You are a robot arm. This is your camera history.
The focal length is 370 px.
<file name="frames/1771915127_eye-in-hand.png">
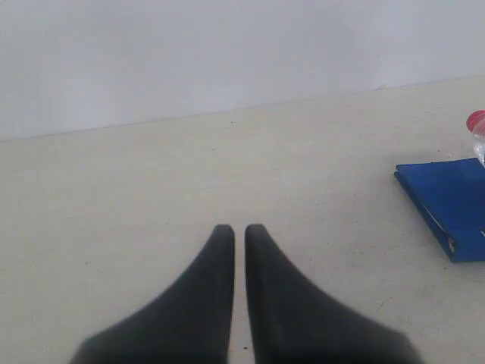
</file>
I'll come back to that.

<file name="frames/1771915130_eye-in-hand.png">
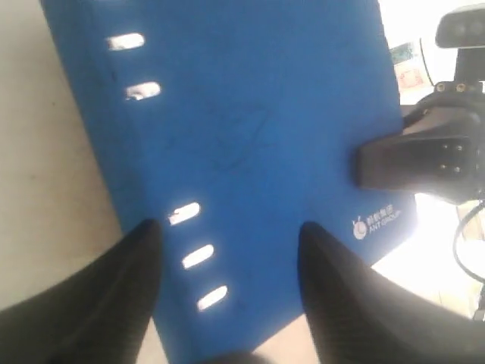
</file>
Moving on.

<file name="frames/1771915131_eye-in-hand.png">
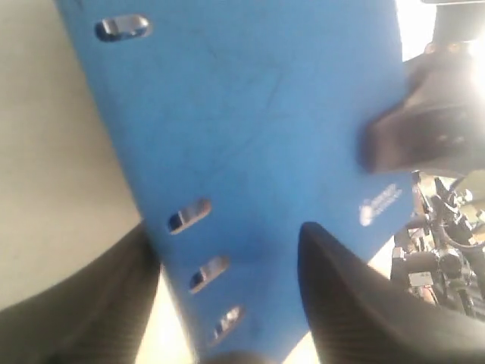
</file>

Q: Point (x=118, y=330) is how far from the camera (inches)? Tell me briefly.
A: Point (x=118, y=330) lies at roughly 3.1 in from the camera.
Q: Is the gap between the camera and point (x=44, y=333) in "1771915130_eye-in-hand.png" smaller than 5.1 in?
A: yes
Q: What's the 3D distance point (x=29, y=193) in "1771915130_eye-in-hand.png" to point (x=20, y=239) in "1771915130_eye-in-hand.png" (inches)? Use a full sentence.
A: The segment joining point (x=29, y=193) in "1771915130_eye-in-hand.png" and point (x=20, y=239) in "1771915130_eye-in-hand.png" has a length of 0.9 in.
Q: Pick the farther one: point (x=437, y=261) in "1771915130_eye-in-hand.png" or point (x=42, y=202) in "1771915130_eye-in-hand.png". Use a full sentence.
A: From the camera's viewpoint, the farther of point (x=437, y=261) in "1771915130_eye-in-hand.png" and point (x=42, y=202) in "1771915130_eye-in-hand.png" is point (x=437, y=261) in "1771915130_eye-in-hand.png".
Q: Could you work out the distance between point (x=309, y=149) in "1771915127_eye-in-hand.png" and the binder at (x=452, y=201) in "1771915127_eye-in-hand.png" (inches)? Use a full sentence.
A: The binder at (x=452, y=201) in "1771915127_eye-in-hand.png" lies at a distance from point (x=309, y=149) in "1771915127_eye-in-hand.png" of about 8.1 in.
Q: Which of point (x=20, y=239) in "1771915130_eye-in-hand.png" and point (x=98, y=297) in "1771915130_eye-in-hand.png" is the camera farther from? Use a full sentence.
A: Seen from the camera, of point (x=20, y=239) in "1771915130_eye-in-hand.png" and point (x=98, y=297) in "1771915130_eye-in-hand.png" the further one is point (x=20, y=239) in "1771915130_eye-in-hand.png".
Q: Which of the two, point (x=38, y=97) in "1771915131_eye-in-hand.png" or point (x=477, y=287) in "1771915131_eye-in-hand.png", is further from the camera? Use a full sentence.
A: Of the pair point (x=38, y=97) in "1771915131_eye-in-hand.png" and point (x=477, y=287) in "1771915131_eye-in-hand.png", the one farther out is point (x=477, y=287) in "1771915131_eye-in-hand.png".
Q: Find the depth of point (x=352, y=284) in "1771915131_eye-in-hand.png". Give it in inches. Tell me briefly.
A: Point (x=352, y=284) in "1771915131_eye-in-hand.png" lies at roughly 3.2 in from the camera.
